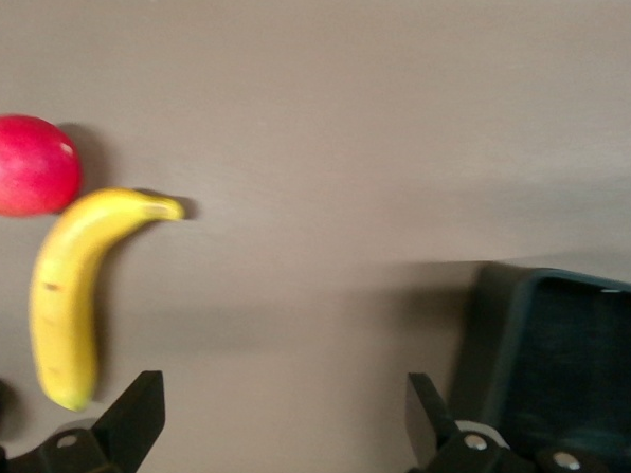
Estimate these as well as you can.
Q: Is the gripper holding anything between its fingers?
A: No, nothing
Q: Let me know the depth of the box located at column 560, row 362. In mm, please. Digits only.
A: 302
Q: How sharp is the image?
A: Slightly blurry
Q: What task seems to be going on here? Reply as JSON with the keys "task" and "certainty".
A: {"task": "probably picking up fruit and placing it in a container", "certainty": "moderate"}
